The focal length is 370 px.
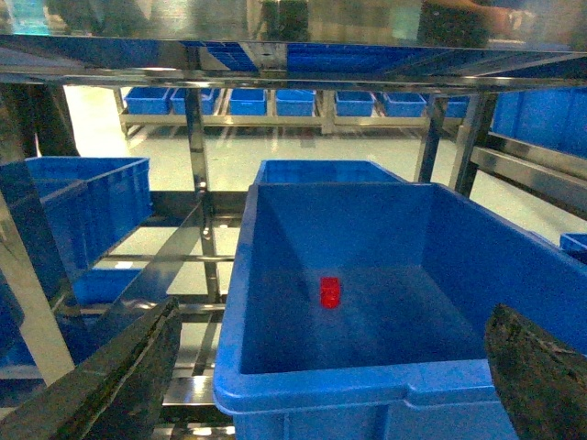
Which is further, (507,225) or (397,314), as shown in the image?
(397,314)

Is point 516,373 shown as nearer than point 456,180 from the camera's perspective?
Yes

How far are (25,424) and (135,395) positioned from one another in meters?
0.020

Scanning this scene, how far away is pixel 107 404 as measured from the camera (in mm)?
67

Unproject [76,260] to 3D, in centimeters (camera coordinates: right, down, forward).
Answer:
(-40.1, 6.1, 65.6)

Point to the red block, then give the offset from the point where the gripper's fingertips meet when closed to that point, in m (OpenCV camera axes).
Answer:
[330,291], offset (0.041, 0.081, 0.487)

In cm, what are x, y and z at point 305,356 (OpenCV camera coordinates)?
(0.9, 17.2, 48.9)

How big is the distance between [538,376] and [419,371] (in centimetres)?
16.1

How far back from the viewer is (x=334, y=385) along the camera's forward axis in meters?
0.217

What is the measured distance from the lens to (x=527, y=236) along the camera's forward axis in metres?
0.446

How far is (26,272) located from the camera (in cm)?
31.8

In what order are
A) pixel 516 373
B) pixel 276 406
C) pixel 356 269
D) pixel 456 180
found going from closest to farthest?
pixel 516 373, pixel 276 406, pixel 356 269, pixel 456 180

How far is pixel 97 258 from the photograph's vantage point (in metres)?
0.746

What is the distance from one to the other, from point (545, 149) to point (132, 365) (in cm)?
98.5

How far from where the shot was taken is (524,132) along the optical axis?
3.147 ft

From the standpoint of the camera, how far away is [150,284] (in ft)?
2.148

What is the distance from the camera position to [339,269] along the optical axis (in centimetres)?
71.2

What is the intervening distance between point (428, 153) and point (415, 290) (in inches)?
21.78
